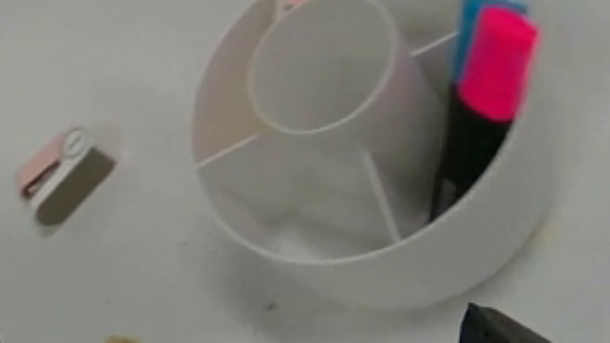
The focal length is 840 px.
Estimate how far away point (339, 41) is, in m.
0.34
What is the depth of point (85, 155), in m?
0.49
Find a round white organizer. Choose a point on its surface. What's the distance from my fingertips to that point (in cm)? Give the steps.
Where the fingertips would meet: at (226, 330), depth ≈ 14.9 cm
Round white organizer: at (316, 147), depth ≈ 31.7 cm
Ahead = object depth − fingertip depth = 31.7 − 14.9 = 16.8 cm
Right of the fingertips ≈ 2.8 cm
Down from the fingertips ≈ -4.7 cm
Straight-line distance = √(ahead² + right² + down²) = √(16.8² + 2.8² + (-4.7)²) = 17.7 cm
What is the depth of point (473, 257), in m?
0.33
